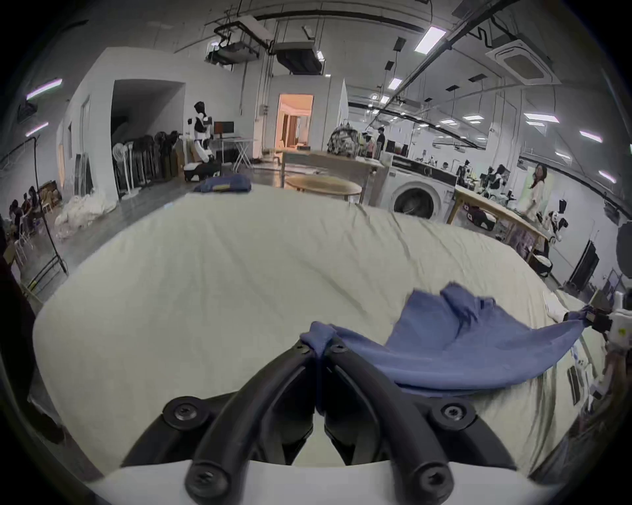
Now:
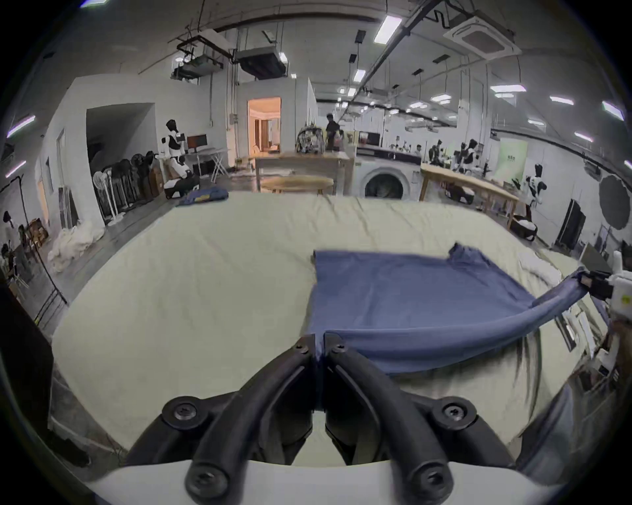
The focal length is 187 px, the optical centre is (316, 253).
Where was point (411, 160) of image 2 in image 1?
[446, 178]
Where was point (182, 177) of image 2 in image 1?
[204, 161]
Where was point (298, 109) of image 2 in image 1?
[329, 110]
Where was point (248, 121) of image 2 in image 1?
[278, 114]
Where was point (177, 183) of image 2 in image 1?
[198, 167]
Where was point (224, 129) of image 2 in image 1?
[253, 119]
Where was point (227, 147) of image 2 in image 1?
[254, 138]
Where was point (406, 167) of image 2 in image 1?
[440, 185]
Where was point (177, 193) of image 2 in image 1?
[196, 177]
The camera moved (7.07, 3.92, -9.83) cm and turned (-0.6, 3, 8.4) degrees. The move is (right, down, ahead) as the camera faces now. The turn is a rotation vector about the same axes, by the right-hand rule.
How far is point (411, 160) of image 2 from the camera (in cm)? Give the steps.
In image 1: (446, 178)
Lens distortion: too large to triangulate
Depth by eye: about 131.1 cm
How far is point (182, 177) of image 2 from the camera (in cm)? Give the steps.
In image 1: (204, 161)
Lens distortion: too large to triangulate
Depth by eye: about 277.1 cm
